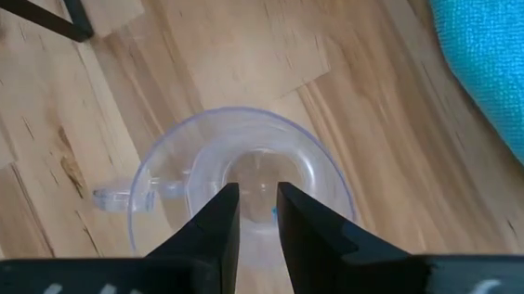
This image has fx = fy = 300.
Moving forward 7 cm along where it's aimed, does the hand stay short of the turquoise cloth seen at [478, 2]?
no
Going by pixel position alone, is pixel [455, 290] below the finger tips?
yes
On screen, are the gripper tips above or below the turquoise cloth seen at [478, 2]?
below
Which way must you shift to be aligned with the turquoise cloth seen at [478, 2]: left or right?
right
